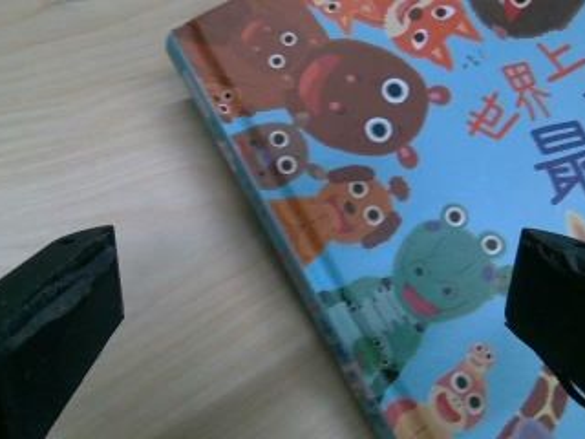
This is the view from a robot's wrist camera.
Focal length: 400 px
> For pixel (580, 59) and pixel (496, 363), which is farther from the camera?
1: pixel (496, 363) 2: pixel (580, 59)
2
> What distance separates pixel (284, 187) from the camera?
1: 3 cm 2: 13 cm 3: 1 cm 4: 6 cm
2
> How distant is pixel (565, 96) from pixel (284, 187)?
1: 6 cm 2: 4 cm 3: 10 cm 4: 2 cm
3
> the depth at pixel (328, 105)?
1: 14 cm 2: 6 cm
1
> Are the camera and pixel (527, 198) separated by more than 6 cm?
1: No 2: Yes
2
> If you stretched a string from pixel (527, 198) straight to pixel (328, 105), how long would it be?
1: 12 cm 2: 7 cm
2
